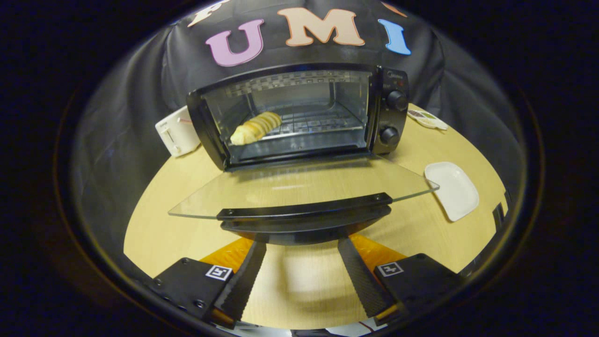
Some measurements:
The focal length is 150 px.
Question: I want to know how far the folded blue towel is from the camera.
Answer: folded blue towel not visible

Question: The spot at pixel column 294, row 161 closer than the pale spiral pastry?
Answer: no

